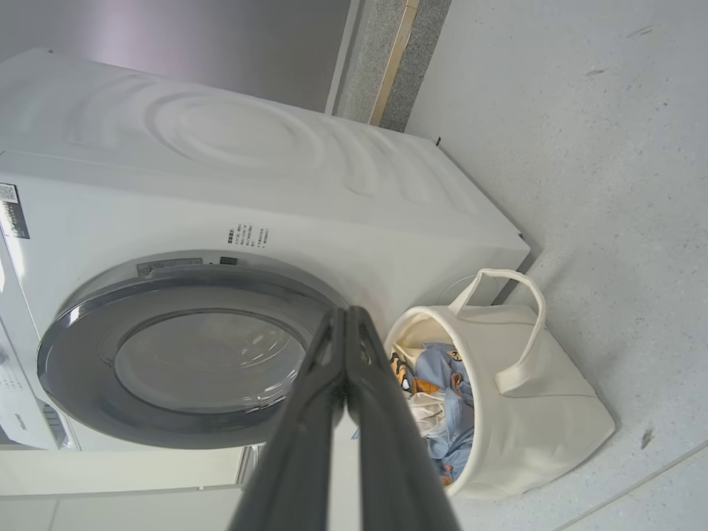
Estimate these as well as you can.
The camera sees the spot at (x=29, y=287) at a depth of 428mm.
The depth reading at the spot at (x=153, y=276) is 405mm.
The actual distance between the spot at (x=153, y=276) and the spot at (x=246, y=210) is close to 129mm.
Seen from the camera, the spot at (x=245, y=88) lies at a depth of 1181mm.
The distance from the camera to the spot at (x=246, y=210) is 426mm.
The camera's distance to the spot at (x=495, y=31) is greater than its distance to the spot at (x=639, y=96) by 285mm.
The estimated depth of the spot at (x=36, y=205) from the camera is 366mm.
